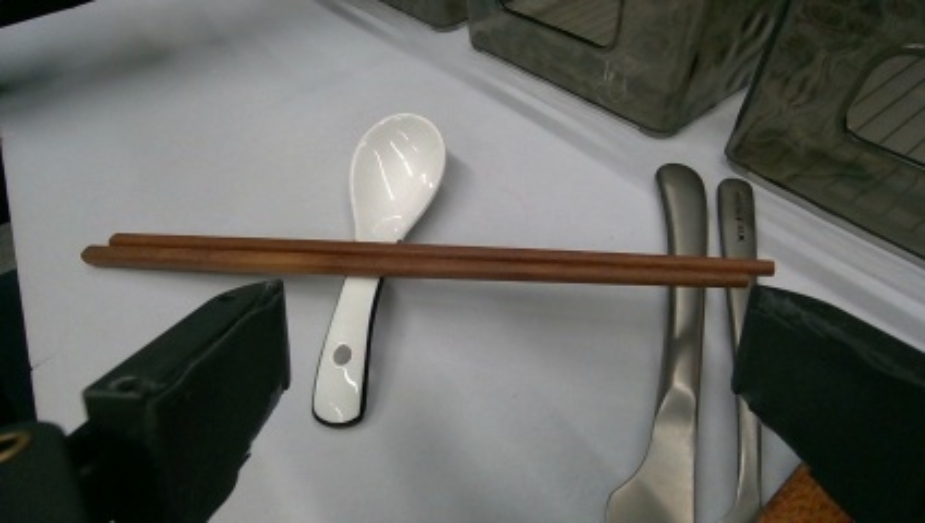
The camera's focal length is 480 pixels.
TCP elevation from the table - 5 centimeters
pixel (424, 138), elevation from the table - 2 centimeters
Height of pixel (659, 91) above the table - 2 centimeters
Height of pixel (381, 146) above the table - 2 centimeters
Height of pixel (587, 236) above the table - 0 centimeters
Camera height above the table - 14 centimeters
